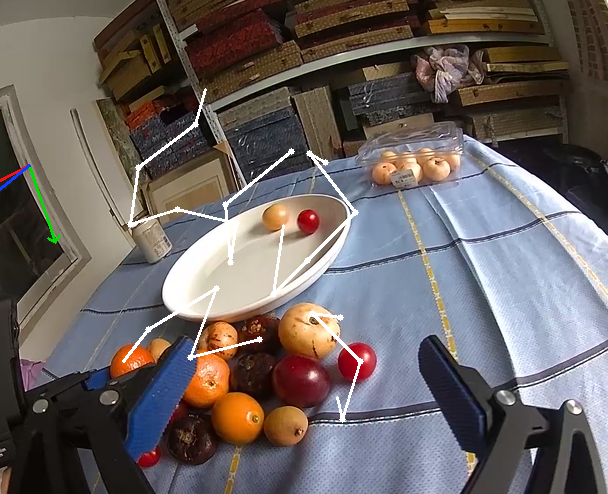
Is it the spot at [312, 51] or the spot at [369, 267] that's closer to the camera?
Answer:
spot at [369, 267]
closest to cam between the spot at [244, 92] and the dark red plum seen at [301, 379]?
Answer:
dark red plum seen at [301, 379]
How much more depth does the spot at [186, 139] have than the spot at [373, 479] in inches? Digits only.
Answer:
52.7
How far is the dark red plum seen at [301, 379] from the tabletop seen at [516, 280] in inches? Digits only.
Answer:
7.7
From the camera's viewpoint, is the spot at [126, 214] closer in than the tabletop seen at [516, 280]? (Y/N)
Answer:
N.
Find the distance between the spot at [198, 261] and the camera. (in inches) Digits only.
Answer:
15.9
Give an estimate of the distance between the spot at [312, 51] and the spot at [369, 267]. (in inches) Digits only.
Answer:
47.4
